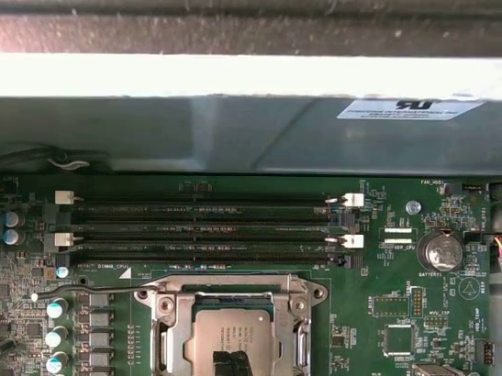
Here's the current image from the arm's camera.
| true width of the coin battery | 2.0 cm |
| range the coin battery located at (445, 248) to the silver cpu cover located at (173, 341) | 15.1 cm |
| lens-to-silver cpu cover distance | 18.5 cm |
